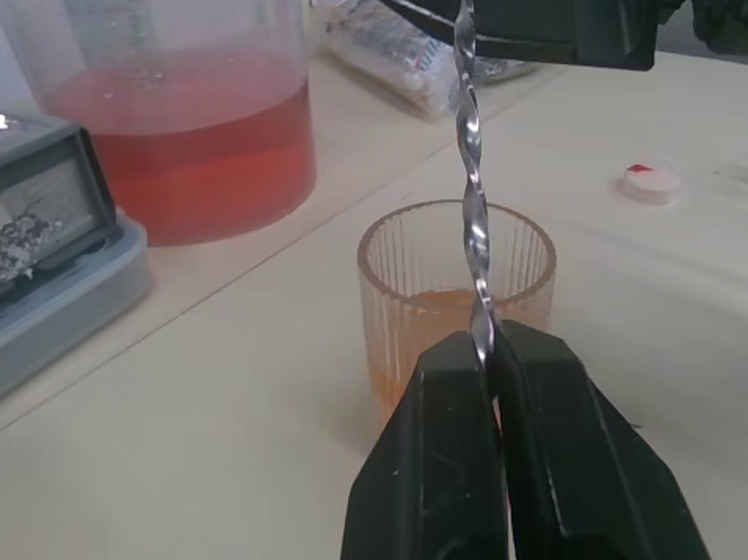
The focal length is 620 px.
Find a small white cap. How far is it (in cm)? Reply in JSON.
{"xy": [643, 184], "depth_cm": 41.3}
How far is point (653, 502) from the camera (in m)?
0.061
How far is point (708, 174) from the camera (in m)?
0.439
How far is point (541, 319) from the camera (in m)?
0.211
